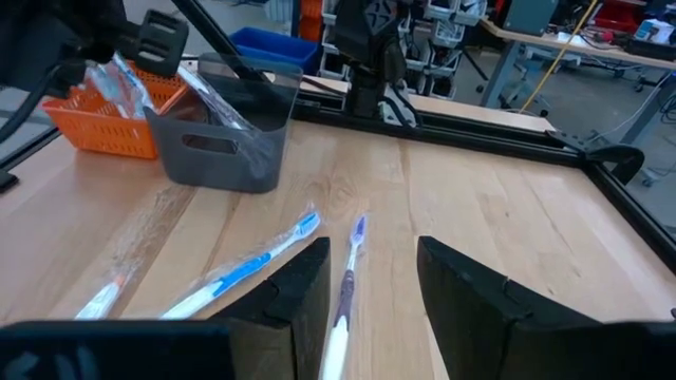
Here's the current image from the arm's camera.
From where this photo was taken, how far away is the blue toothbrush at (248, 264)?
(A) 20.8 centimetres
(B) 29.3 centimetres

B

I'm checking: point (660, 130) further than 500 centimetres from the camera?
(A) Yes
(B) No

B

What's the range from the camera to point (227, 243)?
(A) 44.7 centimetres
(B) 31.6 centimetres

B

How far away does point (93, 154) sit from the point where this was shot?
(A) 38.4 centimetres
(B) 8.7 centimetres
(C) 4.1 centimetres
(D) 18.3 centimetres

A

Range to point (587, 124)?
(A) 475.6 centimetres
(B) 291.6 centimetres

B

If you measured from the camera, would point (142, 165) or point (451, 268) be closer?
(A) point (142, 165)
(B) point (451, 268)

B

